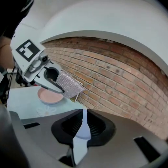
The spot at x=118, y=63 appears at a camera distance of 0.341 m.
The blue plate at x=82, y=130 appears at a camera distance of 0.264 m.
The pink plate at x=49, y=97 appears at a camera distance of 0.407 m.
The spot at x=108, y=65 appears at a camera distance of 0.381 m.
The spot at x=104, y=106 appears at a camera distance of 0.414 m.
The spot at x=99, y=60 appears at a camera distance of 0.410 m.
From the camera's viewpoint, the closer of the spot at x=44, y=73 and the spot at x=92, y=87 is the spot at x=44, y=73.
